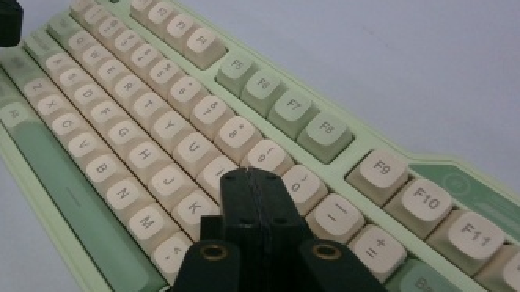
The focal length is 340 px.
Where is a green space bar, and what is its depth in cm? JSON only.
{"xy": [134, 278], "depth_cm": 13.6}
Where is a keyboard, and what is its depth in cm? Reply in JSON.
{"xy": [129, 105], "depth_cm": 18.3}
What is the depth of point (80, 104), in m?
0.19
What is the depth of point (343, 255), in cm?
6.8
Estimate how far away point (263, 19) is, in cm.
24.0
